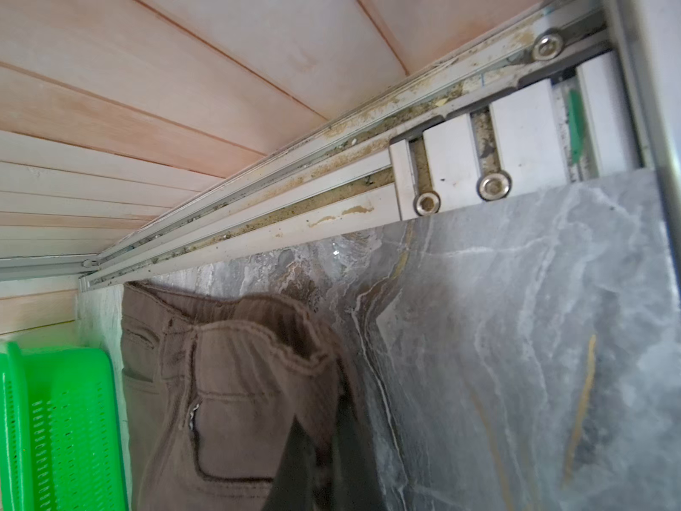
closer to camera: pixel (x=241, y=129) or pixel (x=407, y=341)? pixel (x=407, y=341)
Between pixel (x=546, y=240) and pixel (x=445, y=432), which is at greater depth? pixel (x=445, y=432)
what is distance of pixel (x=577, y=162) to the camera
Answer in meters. 0.113
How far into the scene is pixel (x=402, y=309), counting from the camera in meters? 0.142
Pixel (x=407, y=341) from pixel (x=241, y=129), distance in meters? 0.177
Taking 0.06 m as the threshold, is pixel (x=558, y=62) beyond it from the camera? Yes.
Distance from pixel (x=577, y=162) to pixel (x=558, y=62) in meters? 0.040
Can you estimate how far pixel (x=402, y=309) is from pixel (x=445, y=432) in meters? 0.054
